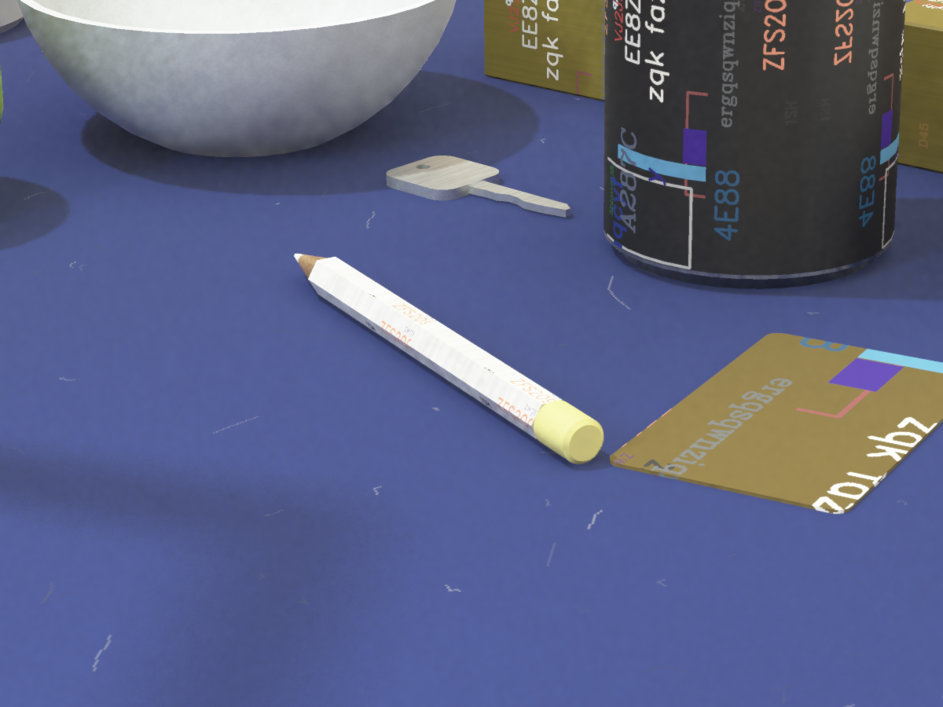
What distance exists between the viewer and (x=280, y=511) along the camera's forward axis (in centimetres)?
54.3

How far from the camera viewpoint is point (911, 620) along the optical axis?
0.496 m

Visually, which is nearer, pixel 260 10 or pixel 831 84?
pixel 831 84

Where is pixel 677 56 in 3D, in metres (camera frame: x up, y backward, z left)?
(0.071, -0.643, -0.049)

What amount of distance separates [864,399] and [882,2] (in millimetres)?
108

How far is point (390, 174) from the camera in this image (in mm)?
741

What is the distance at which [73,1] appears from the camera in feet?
2.640

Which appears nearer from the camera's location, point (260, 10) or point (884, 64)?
point (884, 64)

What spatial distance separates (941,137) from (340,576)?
0.293 metres

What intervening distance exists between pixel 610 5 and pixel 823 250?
0.080 m

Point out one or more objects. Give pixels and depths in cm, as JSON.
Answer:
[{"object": "pencil", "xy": [456, 360], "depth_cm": 59.8}, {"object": "bowl", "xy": [237, 69], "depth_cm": 72.5}]

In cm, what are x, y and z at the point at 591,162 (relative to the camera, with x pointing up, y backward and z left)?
(5.4, -76.0, -3.4)

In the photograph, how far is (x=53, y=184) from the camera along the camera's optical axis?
0.746 metres

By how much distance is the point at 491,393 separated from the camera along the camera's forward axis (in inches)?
23.02

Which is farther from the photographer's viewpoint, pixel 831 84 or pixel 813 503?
pixel 831 84

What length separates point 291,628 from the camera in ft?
1.626

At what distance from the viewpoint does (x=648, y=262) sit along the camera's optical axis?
0.668m

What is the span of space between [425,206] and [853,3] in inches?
5.58
